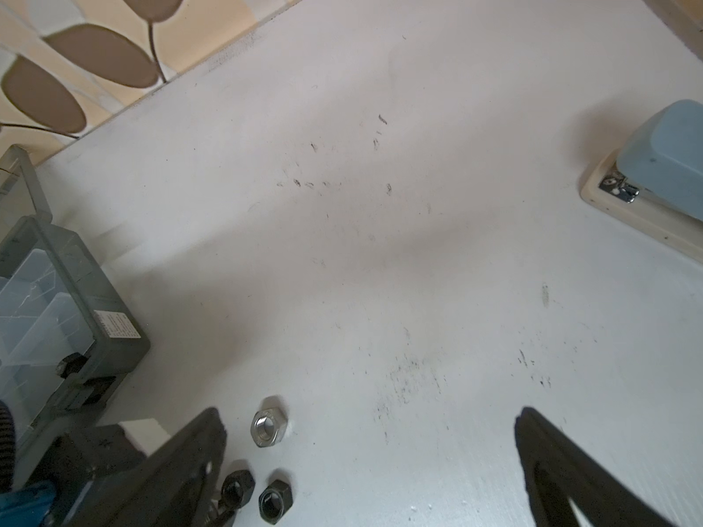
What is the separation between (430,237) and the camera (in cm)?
23.4

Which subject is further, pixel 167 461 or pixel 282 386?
pixel 282 386

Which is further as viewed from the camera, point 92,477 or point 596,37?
point 596,37

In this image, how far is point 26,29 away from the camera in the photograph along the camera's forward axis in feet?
1.11

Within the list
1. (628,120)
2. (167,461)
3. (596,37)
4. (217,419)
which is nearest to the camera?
(167,461)

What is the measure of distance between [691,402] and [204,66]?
1.755 feet

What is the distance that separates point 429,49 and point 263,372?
0.31 meters

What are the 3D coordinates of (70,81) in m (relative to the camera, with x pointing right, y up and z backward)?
(-0.354, 0.215, -0.389)

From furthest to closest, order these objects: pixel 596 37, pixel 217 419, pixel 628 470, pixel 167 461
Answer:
1. pixel 596 37
2. pixel 628 470
3. pixel 217 419
4. pixel 167 461

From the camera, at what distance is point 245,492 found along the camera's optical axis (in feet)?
0.75

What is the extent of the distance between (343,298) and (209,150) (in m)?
0.23

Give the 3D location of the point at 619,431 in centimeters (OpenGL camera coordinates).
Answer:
(16.2, -9.5, -17.0)

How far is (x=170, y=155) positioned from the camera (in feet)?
1.17

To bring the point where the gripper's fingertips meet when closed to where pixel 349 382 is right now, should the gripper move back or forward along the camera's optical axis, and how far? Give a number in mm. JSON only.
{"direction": "forward", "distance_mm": 133}

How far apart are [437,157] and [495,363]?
0.16m

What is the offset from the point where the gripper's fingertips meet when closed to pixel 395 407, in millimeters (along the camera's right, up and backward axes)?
(27, -48, -119)

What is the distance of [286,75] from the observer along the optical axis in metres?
0.33

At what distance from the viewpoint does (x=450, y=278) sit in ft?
0.73

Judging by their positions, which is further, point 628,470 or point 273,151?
point 273,151

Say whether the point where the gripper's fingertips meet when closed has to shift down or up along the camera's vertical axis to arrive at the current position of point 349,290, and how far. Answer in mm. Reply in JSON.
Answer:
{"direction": "up", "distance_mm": 29}

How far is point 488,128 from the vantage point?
239mm

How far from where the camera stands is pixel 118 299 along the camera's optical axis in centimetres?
31.6

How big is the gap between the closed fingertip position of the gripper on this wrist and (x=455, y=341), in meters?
0.14

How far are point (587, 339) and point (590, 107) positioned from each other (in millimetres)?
165

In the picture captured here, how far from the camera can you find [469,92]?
0.827ft

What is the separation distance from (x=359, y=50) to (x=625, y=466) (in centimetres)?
37.8

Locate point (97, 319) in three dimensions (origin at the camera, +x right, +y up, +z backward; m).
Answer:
(-0.221, -0.045, -0.271)
